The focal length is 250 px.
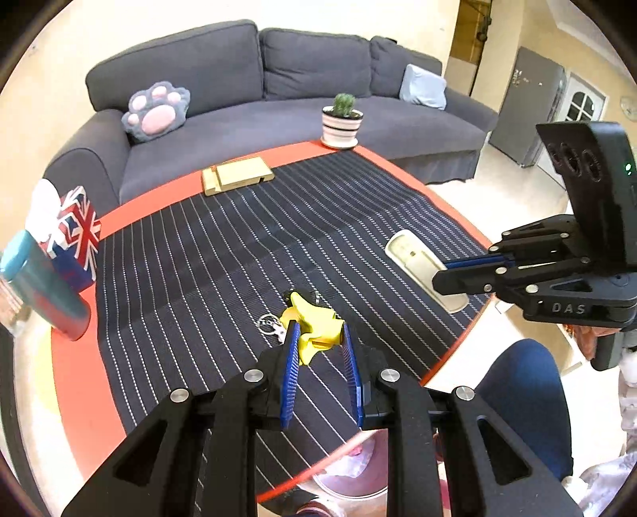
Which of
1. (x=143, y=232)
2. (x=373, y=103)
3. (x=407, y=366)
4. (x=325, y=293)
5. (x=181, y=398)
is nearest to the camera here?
(x=181, y=398)

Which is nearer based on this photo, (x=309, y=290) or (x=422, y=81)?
(x=309, y=290)

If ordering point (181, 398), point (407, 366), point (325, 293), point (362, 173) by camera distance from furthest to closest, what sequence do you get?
point (362, 173) > point (325, 293) > point (407, 366) > point (181, 398)

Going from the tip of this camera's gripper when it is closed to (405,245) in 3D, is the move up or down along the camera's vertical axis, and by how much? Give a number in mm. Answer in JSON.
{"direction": "up", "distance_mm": 51}

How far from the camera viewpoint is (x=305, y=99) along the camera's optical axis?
0.98m

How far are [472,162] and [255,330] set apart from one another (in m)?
1.85

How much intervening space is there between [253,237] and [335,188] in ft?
0.59

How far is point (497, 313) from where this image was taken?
860 mm

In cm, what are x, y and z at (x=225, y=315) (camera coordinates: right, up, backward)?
(-10.6, -5.1, -25.3)

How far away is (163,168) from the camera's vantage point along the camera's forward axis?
516 millimetres

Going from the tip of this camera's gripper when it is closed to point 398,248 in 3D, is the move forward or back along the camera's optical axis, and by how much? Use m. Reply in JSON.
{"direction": "forward", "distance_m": 0.032}

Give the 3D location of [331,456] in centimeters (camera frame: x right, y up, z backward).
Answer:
(0.9, -16.9, -17.4)

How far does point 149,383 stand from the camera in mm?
191

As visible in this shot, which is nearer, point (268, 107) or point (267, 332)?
point (267, 332)

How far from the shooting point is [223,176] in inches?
15.60

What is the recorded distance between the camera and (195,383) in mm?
202

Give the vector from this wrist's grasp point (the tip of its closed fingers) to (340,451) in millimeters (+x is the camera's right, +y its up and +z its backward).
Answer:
(18, -131, -48)

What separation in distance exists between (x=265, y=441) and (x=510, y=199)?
222.4 cm

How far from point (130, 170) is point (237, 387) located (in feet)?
2.55

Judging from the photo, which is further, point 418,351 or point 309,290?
point 309,290

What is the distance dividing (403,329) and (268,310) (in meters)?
0.15

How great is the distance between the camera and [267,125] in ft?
2.29

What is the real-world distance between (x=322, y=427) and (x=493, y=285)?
184mm

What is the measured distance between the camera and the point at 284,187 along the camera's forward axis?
0.41m

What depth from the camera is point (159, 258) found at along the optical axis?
29.1 cm

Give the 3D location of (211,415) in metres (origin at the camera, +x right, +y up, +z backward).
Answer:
(-0.036, -0.047, -0.063)

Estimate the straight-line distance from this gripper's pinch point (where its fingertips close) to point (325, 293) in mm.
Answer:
154
